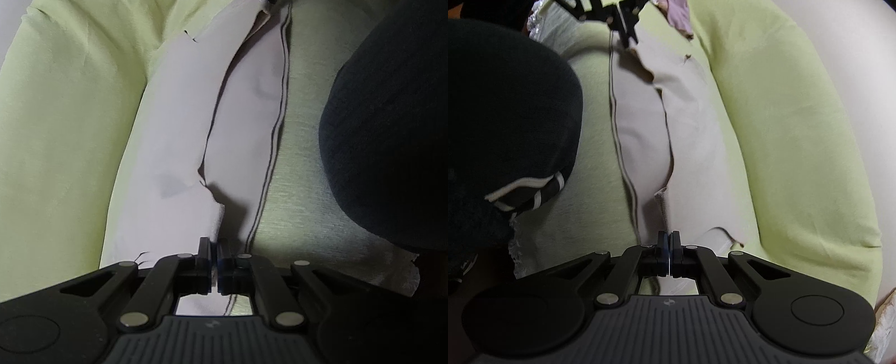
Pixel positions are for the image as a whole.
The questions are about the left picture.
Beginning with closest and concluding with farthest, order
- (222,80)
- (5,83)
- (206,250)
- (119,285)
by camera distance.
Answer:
1. (119,285)
2. (206,250)
3. (222,80)
4. (5,83)

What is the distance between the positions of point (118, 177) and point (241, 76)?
0.507 metres

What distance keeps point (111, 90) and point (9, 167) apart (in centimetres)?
35.1

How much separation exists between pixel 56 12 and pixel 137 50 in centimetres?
29.8

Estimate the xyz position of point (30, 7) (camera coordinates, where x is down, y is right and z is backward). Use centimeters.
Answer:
(-53.0, -58.2, -51.2)

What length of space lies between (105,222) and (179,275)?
63.0 centimetres

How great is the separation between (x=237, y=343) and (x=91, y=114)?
70.4 cm

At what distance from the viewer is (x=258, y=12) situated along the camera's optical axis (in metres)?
0.209

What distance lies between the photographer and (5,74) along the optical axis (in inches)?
19.48

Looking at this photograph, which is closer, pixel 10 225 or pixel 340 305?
pixel 340 305

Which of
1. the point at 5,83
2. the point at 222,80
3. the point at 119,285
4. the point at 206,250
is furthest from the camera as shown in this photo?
the point at 5,83

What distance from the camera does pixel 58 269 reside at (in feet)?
1.878

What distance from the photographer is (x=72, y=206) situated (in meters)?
0.598

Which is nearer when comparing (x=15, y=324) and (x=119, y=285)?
(x=15, y=324)

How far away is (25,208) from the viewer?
0.530 metres

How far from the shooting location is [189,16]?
537 millimetres

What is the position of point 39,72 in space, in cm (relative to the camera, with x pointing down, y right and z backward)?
(-29.4, -49.2, -53.8)

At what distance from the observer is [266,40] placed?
0.642 ft

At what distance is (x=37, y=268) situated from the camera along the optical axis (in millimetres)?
541

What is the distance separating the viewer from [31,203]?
53.9 cm

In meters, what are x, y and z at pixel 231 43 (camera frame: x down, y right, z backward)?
(-0.135, 0.008, -0.234)

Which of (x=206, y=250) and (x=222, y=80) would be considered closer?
(x=206, y=250)

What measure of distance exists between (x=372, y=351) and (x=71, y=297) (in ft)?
0.265
